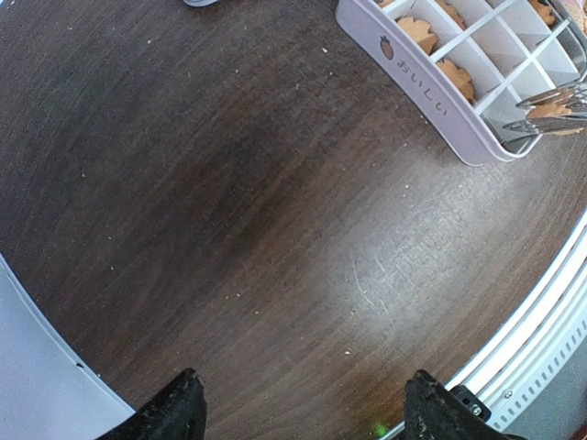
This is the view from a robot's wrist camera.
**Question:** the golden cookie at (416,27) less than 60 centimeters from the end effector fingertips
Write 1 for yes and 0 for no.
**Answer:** 1

